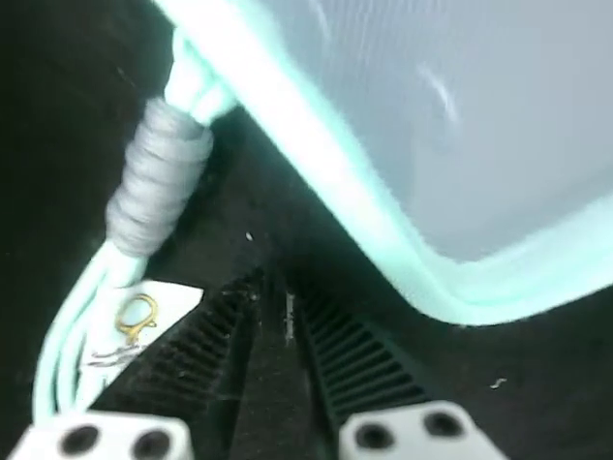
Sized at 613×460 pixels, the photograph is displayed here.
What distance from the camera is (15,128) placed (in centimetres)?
11.3

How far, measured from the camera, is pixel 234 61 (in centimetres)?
9.0

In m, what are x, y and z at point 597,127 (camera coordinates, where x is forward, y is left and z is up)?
(0.108, -0.071, 0.025)

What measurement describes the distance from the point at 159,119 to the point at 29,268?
69 mm

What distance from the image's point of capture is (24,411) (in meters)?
0.164

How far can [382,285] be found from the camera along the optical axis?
5.24 inches

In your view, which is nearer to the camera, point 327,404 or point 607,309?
point 327,404

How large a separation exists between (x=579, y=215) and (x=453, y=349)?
0.056m

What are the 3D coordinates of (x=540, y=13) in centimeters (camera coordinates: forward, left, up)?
(9.6, -5.1, 4.7)

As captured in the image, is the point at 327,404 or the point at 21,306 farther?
the point at 21,306

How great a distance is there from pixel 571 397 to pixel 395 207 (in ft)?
0.324

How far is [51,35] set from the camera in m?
0.101

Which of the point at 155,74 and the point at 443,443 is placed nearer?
the point at 443,443

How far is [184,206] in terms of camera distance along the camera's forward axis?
0.393ft

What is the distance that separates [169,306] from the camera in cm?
13.6

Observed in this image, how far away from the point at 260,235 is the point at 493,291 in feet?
0.221

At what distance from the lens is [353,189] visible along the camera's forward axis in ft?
0.353

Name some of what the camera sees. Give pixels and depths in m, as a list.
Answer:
- white tag (144,311): 0.135 m
